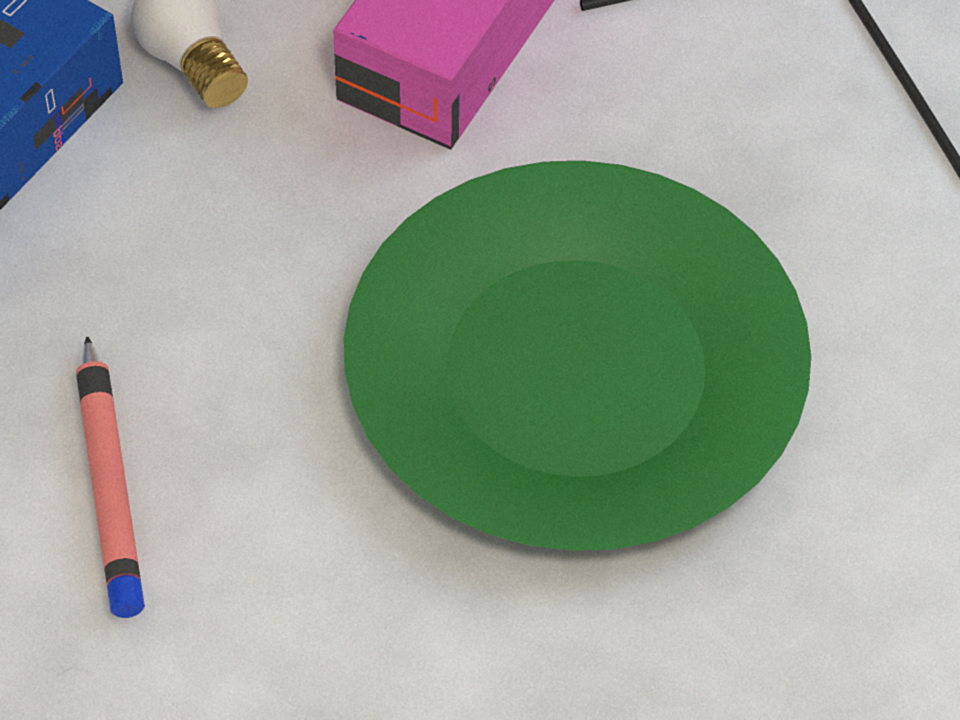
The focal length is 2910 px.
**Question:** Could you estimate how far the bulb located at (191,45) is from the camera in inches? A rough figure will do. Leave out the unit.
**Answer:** 37

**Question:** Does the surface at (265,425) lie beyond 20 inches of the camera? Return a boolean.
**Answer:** True

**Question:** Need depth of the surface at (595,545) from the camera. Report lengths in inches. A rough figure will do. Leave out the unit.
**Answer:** 34

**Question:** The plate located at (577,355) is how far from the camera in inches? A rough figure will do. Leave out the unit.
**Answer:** 36

